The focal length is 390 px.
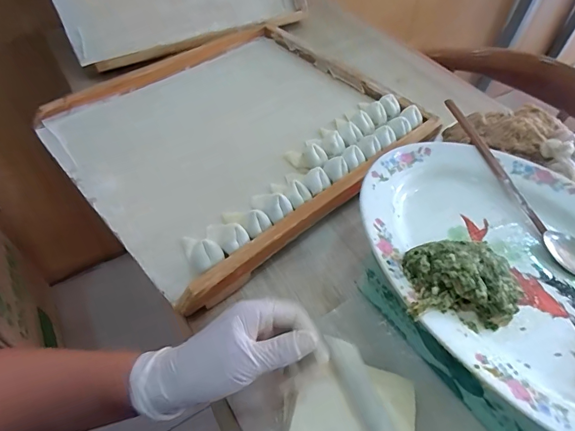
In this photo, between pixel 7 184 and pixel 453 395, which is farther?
pixel 7 184

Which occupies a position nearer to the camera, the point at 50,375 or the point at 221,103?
the point at 50,375

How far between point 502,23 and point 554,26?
1.445 ft

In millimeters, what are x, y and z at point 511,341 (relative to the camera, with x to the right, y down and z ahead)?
(179, 100, 313)

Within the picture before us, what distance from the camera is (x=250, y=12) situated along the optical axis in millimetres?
818

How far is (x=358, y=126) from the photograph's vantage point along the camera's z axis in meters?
0.559

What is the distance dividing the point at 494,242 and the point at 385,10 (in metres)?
1.069

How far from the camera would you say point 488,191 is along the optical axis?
0.413 metres

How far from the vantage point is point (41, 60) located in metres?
0.869

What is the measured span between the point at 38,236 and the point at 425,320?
1.118 metres

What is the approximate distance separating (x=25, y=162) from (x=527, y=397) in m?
1.123

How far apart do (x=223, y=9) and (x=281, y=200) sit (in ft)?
1.830

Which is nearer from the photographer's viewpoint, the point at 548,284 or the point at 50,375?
the point at 50,375

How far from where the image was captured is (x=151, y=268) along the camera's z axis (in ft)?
1.412

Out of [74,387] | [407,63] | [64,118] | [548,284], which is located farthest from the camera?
[407,63]

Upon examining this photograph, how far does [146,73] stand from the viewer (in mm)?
657

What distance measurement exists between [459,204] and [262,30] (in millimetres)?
538

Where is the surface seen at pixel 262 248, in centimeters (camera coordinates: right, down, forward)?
(-2.7, 3.6, 42.4)

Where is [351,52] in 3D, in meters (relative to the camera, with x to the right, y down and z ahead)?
(0.124, -0.318, 0.766)

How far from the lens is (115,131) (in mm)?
615

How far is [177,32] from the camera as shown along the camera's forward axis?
2.670 feet

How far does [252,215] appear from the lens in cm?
44.3

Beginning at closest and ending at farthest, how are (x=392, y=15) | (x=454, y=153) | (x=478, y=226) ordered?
(x=478, y=226)
(x=454, y=153)
(x=392, y=15)
